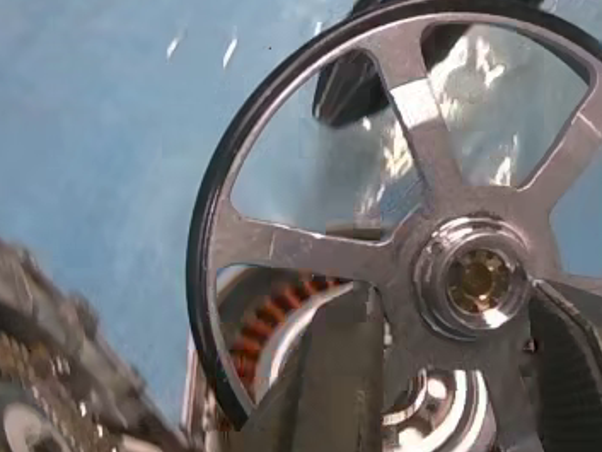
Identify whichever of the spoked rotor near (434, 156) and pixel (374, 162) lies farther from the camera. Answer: Looks like pixel (374, 162).
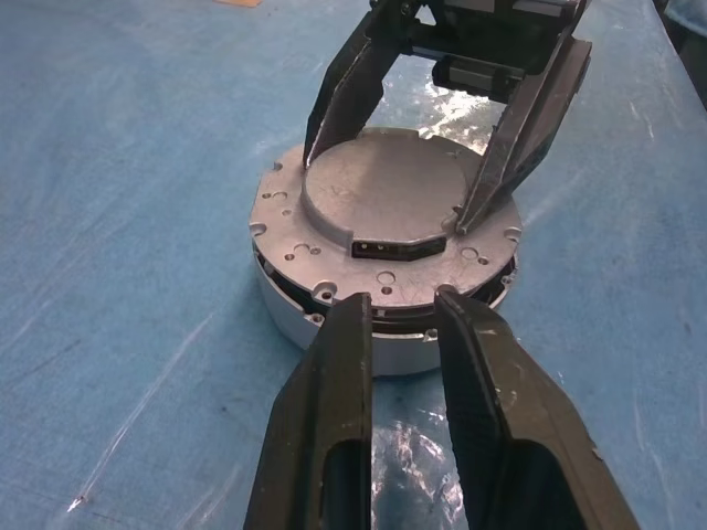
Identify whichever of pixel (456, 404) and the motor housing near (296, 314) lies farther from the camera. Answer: Looks like the motor housing near (296, 314).
